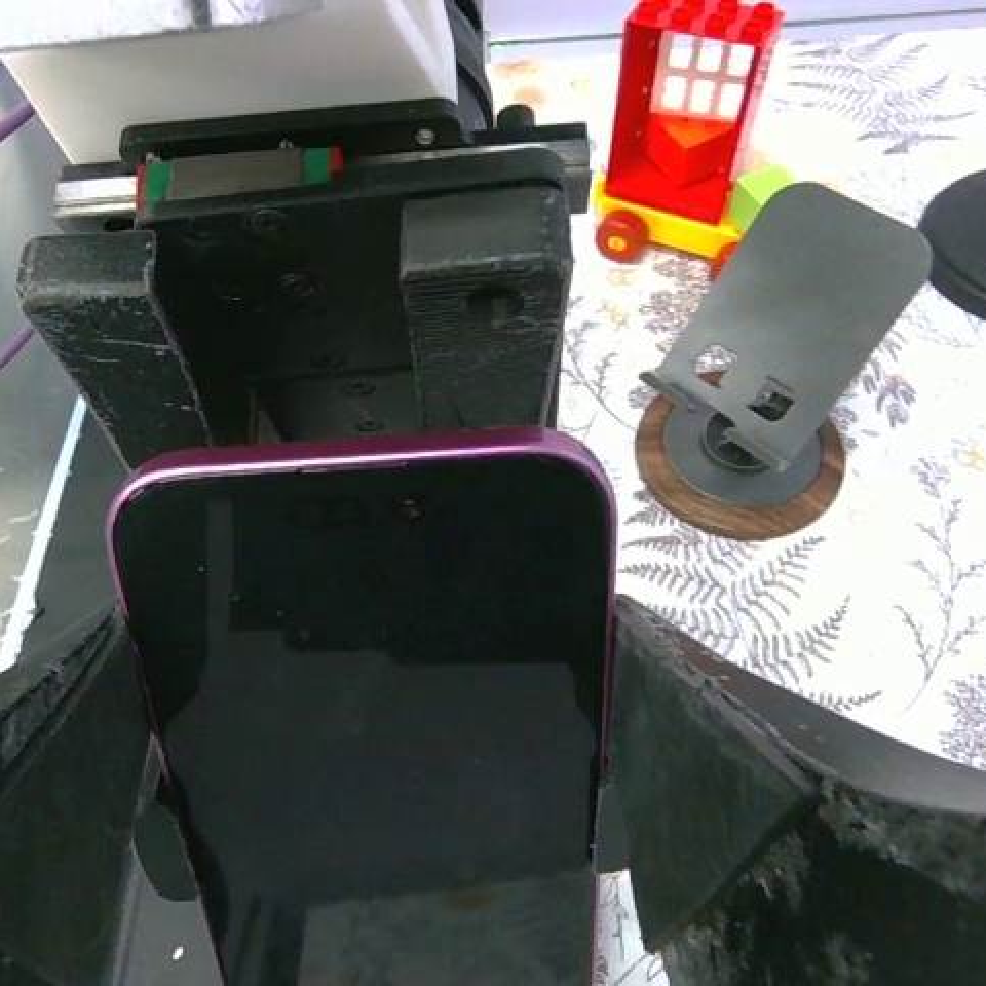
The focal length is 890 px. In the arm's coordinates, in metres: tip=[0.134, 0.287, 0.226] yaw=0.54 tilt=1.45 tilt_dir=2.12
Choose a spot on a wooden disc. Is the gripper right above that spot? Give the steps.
Wooden disc: pixel (736, 522)
Going straight down, the gripper lands at: (379, 612)
Gap right in the picture: about 0.131 m
Gap up in the picture: about 0.142 m
Picture right, in the arm's axes = (cos(yaw), sin(yaw)) = (cos(0.54), sin(0.54)) = (0.858, 0.514)
Picture up, in the arm's axes = (-sin(yaw), cos(yaw)) = (-0.514, 0.858)
Move = gap right * picture right + gap up * picture up = 0.131 * (0.858, 0.514) + 0.142 * (-0.514, 0.858) = (0.039, 0.189) m
Target = tip + move = (0.134, 0.287) + (0.039, 0.189) = (0.173, 0.476) m
Distance to move = sqrt(0.039^2 + 0.189^2) = 0.193 m
Lined up (within 0.02 m)? 0.193 >= 0.02, so no
